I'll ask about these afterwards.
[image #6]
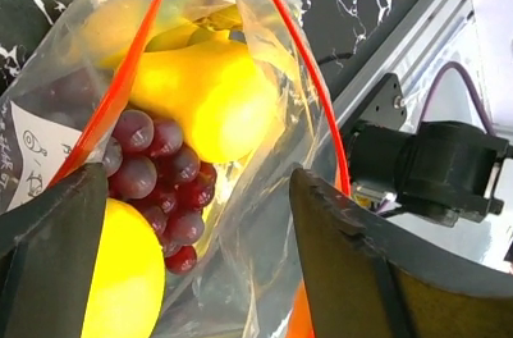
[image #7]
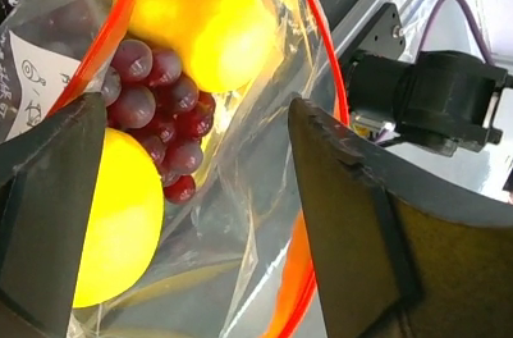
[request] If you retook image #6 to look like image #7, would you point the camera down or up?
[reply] down
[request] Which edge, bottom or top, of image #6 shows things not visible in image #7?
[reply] top
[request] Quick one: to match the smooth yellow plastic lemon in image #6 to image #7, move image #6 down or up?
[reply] up
